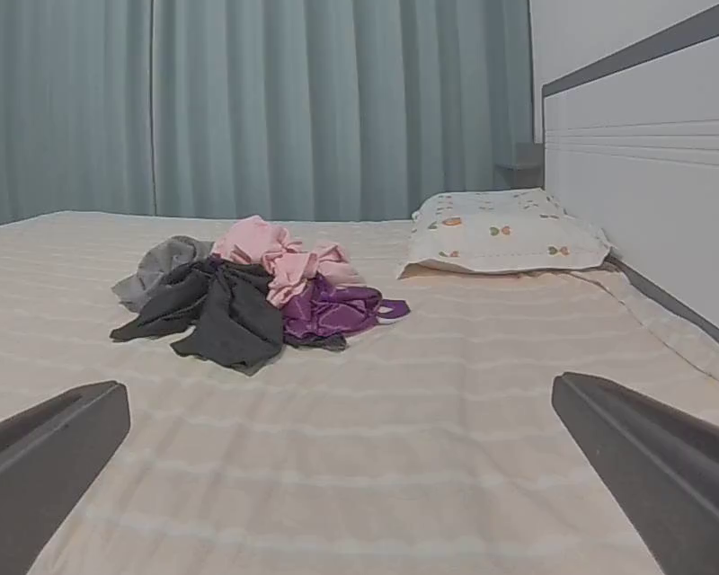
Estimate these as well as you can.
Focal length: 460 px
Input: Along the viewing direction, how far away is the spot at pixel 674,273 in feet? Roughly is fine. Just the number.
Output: 2
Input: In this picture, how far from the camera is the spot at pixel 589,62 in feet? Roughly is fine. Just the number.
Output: 3
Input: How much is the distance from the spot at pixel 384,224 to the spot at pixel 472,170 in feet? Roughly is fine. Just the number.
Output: 2
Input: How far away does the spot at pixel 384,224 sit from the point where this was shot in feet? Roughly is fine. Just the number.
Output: 5
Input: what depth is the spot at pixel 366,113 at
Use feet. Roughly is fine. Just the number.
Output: 6
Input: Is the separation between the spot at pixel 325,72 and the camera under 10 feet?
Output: yes
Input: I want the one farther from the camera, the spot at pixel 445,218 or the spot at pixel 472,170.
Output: spot at pixel 472,170
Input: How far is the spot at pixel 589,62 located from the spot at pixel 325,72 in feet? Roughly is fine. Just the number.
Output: 4
